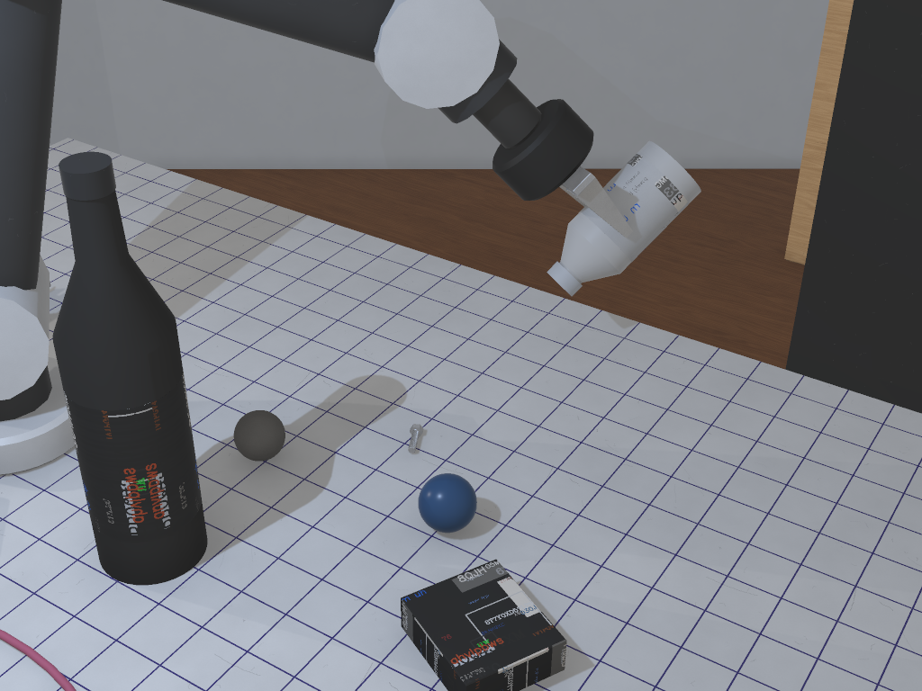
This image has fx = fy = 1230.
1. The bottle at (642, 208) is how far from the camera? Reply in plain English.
It's roughly 101.0 centimetres from the lens.
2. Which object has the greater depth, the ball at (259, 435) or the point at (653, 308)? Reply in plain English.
I think the point at (653, 308).
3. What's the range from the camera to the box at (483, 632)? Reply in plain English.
The camera is 77.5 centimetres from the box at (483, 632).
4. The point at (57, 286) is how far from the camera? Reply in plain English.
Maybe 118.1 centimetres.
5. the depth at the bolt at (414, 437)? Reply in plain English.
Approximately 97.5 centimetres.
